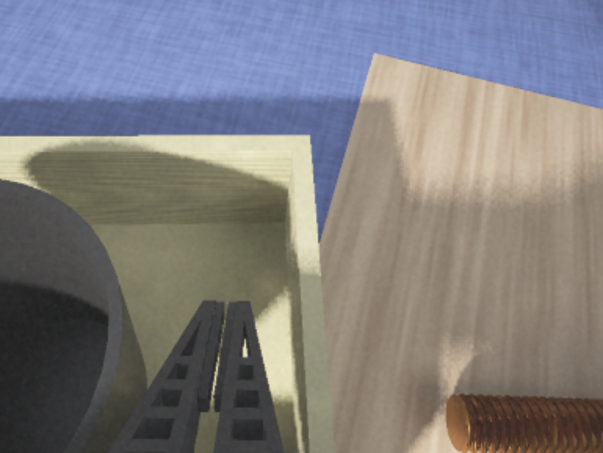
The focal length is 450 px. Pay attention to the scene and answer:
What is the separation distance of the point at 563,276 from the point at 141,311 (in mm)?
189

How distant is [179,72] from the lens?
0.253 meters

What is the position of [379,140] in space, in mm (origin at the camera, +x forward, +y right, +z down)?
(239, 41, -46)

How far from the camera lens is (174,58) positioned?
25.7cm

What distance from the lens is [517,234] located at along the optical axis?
0.725 ft

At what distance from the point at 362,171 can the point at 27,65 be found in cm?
19.7

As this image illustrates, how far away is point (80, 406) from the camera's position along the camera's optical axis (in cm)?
16.6

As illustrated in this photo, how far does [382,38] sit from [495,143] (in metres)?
0.095

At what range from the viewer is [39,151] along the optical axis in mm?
151

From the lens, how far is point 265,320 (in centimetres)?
19.0

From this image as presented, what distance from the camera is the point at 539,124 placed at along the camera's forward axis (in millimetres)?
252

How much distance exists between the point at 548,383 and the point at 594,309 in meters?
0.043

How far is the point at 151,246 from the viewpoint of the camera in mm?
200

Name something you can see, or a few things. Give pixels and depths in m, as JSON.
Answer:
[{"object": "bolt", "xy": [566, 427], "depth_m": 0.160}]

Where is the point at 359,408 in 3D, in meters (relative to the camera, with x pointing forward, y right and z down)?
(0.181, 0.023, 0.071)
